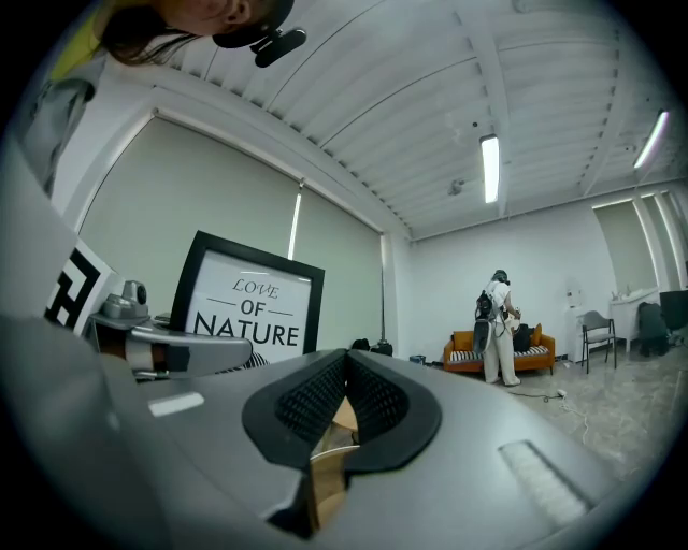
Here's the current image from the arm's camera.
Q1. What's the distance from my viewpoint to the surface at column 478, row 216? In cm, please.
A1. approx. 255.6 cm

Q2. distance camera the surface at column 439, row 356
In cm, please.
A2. approx. 267.1 cm

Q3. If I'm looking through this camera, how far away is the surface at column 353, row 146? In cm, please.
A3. approx. 159.5 cm

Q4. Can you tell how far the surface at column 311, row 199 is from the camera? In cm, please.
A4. approx. 182.3 cm

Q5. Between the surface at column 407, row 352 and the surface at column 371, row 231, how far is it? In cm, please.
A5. approx. 223.2 cm

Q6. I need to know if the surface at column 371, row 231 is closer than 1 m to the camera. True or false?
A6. false

